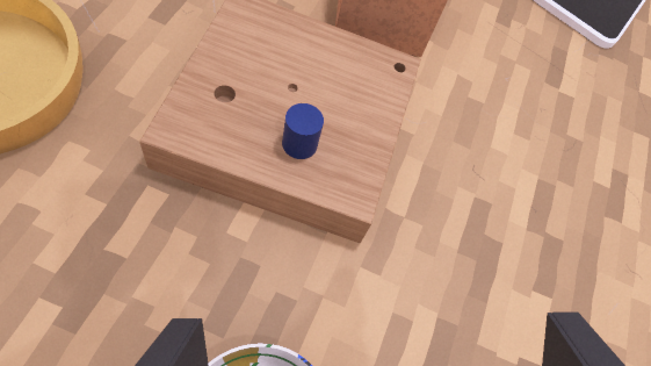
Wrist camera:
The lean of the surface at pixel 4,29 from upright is 90 degrees.
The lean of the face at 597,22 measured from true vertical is 89 degrees.
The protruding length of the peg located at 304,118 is 0.8 inches.
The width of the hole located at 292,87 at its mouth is 0.2 inches.
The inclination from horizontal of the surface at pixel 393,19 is 90 degrees.
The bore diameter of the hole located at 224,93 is 0.4 inches.
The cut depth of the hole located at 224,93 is 0.3 inches.
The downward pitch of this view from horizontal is 61 degrees.
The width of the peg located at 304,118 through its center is 0.6 inches.
